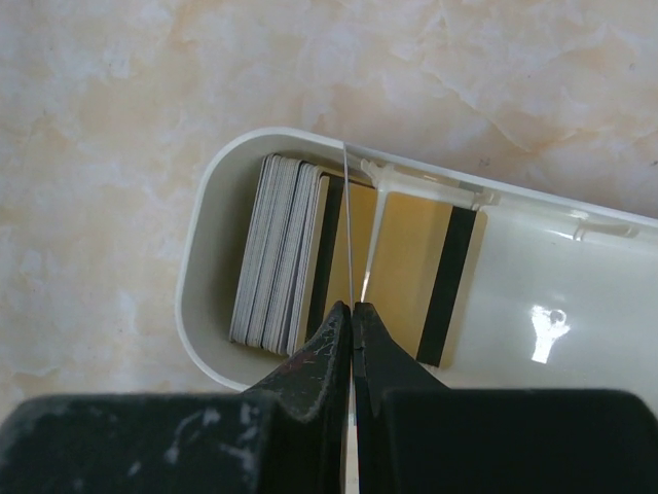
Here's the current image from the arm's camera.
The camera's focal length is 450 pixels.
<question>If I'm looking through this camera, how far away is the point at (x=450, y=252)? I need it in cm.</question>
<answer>23.1 cm</answer>
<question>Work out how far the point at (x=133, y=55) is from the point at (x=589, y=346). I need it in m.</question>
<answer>0.303 m</answer>
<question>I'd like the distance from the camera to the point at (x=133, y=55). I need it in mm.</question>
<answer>267 mm</answer>
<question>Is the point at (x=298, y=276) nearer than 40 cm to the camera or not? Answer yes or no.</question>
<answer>Yes</answer>
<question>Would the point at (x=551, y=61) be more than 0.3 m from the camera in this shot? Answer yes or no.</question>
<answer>No</answer>
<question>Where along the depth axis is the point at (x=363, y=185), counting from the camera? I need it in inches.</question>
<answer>8.9 in</answer>
